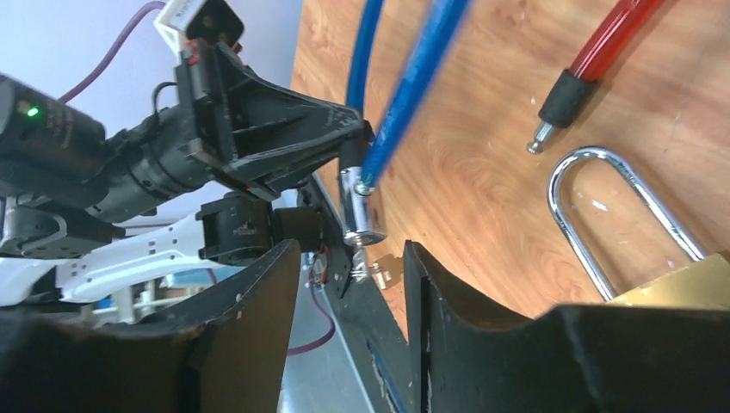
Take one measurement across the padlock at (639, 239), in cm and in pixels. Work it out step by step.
True size ≈ 4.5 cm
Opposite edges: (595, 284), (668, 210)
Apparent size = √((668 - 595)² + (284 - 210)²) = 104 px
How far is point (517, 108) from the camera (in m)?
0.222
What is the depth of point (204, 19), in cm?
26.6
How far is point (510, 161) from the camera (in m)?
0.229
